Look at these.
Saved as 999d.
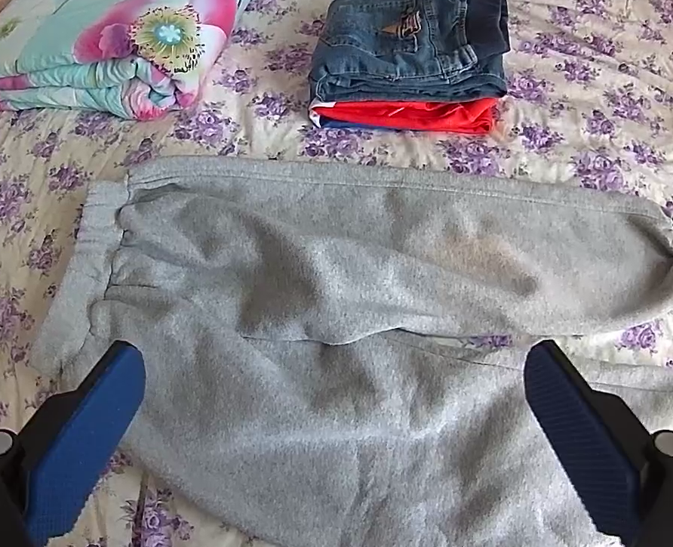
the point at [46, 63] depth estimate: 0.471 m
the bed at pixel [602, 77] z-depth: 0.537 m
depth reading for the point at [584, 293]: 0.406 m
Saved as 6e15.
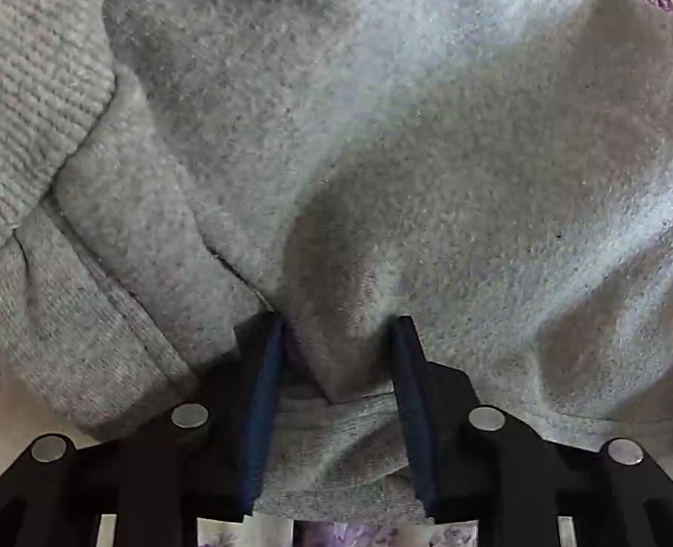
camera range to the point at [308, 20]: 0.088 m
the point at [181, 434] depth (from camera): 0.072 m
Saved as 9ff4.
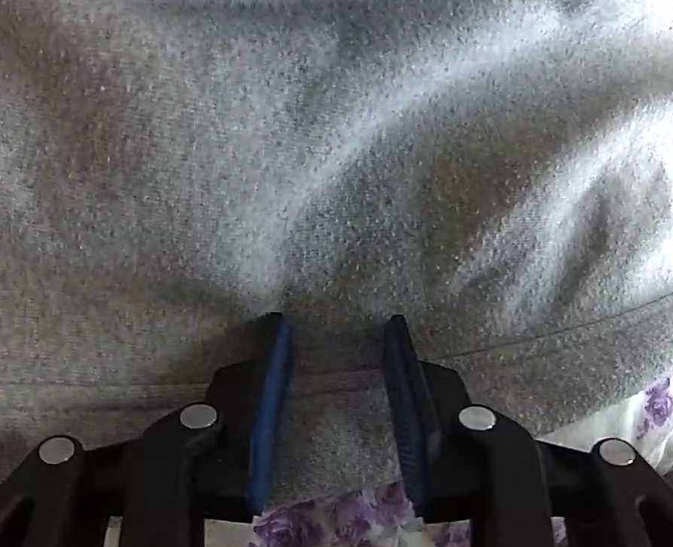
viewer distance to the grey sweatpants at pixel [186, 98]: 0.096 m
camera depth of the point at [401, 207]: 0.124 m
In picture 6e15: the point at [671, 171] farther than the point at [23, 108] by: 0.044 m
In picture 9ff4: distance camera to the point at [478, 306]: 0.128 m
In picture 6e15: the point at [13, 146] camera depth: 0.071 m
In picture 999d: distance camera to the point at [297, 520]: 0.321 m
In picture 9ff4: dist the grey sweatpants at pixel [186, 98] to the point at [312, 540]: 0.121 m
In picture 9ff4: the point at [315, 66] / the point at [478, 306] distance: 0.079 m
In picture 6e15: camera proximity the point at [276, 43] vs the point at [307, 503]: the point at [276, 43]
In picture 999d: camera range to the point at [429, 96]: 0.485 m
